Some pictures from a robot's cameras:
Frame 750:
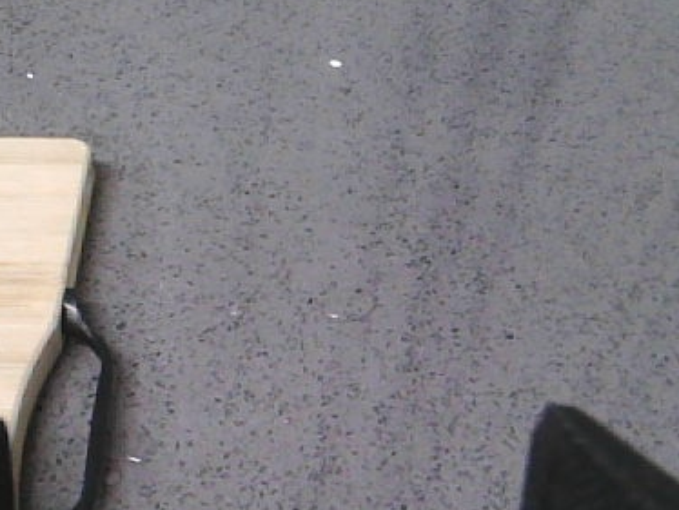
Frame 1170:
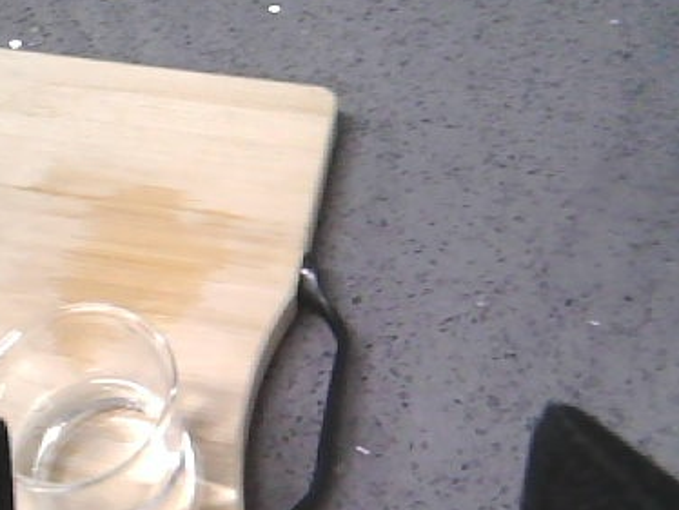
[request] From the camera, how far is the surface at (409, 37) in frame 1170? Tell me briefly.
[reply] Approximately 39.9 centimetres.
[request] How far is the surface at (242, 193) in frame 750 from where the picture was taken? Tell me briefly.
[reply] 38.5 centimetres.
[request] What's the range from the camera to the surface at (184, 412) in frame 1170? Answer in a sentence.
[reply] It's roughly 26.6 centimetres from the lens.
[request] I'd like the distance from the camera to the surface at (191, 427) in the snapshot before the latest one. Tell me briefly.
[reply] Somewhere near 30.5 centimetres.
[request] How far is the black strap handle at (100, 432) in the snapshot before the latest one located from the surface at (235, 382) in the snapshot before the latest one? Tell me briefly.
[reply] Straight line: 5.2 centimetres.
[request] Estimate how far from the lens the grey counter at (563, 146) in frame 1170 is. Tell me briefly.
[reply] Close to 35.9 centimetres.
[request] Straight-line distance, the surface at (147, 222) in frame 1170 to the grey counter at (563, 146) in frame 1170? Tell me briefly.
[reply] Looks like 16.7 centimetres.
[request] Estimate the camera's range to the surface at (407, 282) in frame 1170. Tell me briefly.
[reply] Estimated at 31.9 centimetres.
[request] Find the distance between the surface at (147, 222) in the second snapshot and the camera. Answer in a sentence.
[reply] Its depth is about 31.0 centimetres.
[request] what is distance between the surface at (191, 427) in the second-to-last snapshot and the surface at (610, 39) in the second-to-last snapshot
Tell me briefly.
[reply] Looks like 31.5 centimetres.
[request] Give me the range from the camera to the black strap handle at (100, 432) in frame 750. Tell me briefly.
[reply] Maybe 29.1 centimetres.
